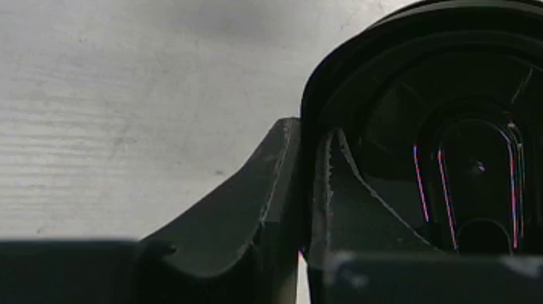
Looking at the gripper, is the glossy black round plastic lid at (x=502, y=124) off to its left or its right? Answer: right
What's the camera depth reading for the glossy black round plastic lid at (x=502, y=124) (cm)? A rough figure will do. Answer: about 14 centimeters
